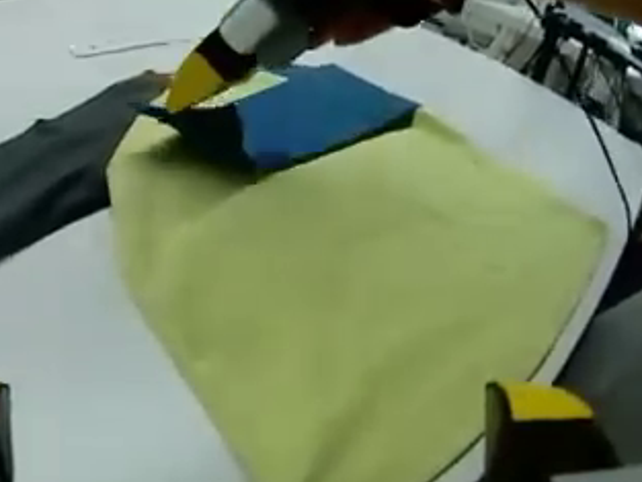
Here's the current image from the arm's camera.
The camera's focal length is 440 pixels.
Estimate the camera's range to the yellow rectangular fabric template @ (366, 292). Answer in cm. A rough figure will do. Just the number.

25

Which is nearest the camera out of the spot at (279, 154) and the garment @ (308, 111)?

spot at (279, 154)

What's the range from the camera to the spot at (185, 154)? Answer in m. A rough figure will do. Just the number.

0.31

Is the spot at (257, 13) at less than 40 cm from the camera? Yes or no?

Yes.

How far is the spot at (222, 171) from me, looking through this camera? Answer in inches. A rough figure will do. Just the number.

12

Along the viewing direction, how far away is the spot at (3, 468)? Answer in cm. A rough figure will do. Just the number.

7

